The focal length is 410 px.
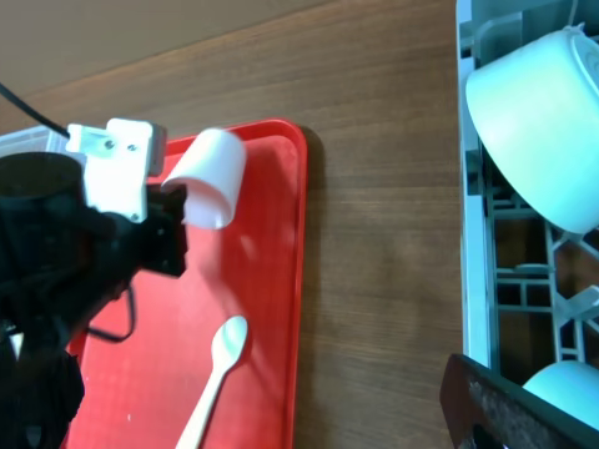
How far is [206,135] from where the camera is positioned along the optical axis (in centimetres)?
40.6

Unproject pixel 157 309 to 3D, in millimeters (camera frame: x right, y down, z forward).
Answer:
(-159, 96, 439)

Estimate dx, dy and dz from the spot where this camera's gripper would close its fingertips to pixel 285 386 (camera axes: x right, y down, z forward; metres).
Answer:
(-0.003, 0.108, 0.263)

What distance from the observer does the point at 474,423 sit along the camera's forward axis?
0.085 m

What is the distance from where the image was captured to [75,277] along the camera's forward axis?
243mm

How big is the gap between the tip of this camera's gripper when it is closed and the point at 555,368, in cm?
18.0

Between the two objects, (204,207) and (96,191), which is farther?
(204,207)

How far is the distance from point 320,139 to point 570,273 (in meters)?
0.239

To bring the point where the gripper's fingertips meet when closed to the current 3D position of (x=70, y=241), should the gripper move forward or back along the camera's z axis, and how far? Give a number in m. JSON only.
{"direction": "forward", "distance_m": 0.127}

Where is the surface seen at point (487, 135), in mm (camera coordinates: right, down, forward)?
(100, -48, 228)

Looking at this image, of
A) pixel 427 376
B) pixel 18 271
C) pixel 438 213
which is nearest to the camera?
pixel 18 271

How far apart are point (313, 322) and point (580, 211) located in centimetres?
21.6

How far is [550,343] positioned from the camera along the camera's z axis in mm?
293

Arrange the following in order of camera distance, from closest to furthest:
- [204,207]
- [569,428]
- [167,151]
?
[569,428] < [204,207] < [167,151]

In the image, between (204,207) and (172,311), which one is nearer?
(204,207)

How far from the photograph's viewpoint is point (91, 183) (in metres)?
0.284

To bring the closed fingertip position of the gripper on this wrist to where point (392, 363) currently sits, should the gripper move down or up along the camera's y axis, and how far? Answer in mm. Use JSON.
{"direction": "down", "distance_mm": 76}

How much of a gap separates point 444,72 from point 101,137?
306 mm

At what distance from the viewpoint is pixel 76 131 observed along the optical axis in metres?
0.281

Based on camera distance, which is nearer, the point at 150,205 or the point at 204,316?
the point at 150,205

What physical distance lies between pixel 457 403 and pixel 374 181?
11.97 inches

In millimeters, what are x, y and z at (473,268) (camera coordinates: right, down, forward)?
(95, 24, 234)

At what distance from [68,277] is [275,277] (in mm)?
197

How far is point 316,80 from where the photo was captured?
1.454 feet

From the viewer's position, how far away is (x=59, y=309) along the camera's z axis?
231 millimetres

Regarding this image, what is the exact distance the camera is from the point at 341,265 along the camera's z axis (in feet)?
1.222

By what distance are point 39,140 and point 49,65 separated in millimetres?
206
